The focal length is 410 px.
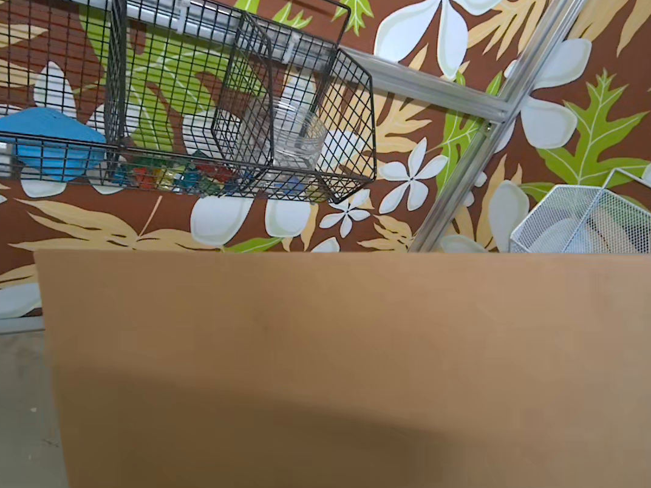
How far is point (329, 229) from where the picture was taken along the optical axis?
2.217ft

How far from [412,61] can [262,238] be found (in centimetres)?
32.1

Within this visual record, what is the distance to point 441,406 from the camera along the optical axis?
0.123 m

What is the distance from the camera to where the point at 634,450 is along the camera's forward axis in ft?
0.394

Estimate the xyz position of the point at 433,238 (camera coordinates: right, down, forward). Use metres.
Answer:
(0.211, -0.014, 0.797)

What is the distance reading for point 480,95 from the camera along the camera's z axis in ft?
1.954

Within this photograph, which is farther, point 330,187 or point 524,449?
point 330,187

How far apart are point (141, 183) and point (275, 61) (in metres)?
0.201

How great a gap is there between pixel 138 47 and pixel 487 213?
1.931ft

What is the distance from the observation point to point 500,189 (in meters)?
0.694

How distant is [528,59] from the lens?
61.5 centimetres

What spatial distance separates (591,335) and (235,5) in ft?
1.325

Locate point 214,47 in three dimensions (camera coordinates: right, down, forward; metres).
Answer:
(-0.113, -0.189, 0.402)

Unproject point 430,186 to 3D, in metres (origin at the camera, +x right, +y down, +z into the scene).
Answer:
(0.189, -0.099, 0.722)

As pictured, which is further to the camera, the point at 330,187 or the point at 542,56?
the point at 542,56

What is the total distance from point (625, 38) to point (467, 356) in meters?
0.617

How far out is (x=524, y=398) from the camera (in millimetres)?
120

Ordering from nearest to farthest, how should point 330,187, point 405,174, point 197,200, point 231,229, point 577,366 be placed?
point 577,366
point 330,187
point 197,200
point 231,229
point 405,174

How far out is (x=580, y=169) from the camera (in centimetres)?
58.0

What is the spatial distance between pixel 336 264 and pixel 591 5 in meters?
0.670

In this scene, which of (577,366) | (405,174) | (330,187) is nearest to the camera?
(577,366)

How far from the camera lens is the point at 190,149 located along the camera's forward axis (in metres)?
0.475

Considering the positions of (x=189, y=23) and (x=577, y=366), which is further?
(x=189, y=23)
